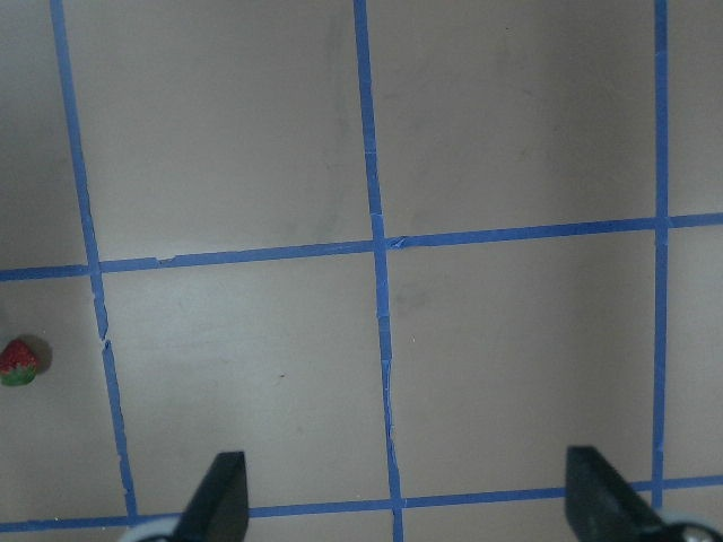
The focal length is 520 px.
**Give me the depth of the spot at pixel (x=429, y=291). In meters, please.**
0.449 m

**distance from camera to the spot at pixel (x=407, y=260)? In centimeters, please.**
44.5 cm

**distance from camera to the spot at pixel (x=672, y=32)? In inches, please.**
16.3 in

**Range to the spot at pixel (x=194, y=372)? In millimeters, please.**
461 mm

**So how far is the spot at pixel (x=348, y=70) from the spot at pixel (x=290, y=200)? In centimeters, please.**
11.4 cm

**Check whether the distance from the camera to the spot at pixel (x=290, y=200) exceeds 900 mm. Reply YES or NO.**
NO

